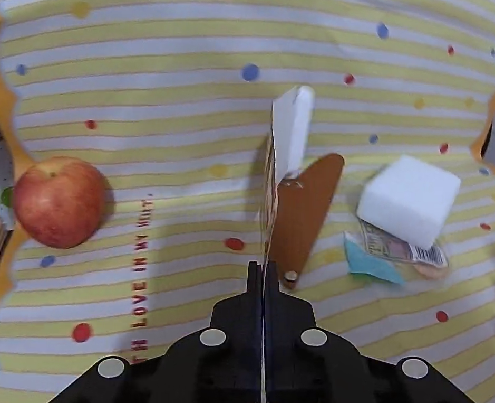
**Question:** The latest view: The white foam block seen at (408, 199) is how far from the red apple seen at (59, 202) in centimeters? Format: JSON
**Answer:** {"value_cm": 26.3}

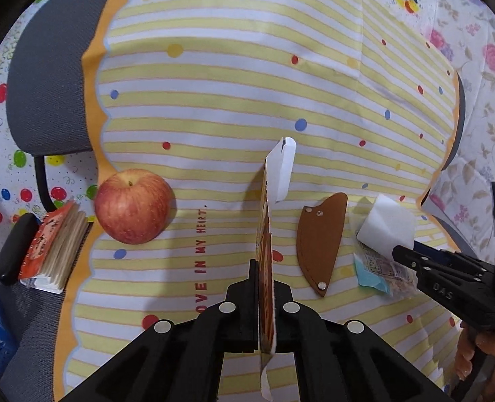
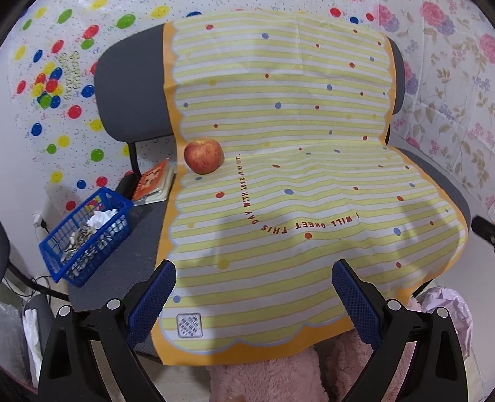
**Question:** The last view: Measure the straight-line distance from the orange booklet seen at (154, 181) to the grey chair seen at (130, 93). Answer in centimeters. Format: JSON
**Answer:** {"value_cm": 21.0}

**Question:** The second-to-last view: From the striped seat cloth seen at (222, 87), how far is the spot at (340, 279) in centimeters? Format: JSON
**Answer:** {"value_cm": 20.9}

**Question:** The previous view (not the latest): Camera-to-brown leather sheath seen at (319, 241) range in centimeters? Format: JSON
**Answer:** {"value_cm": 20.6}

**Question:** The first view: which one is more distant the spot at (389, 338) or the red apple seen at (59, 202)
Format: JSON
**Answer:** {"value": "red apple seen at (59, 202)"}

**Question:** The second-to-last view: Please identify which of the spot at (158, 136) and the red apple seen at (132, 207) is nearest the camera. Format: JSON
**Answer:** {"value": "red apple seen at (132, 207)"}

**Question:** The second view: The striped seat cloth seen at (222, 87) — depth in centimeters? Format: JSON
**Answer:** {"value_cm": 16.8}

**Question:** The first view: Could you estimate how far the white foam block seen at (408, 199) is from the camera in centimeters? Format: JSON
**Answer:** {"value_cm": 23.1}

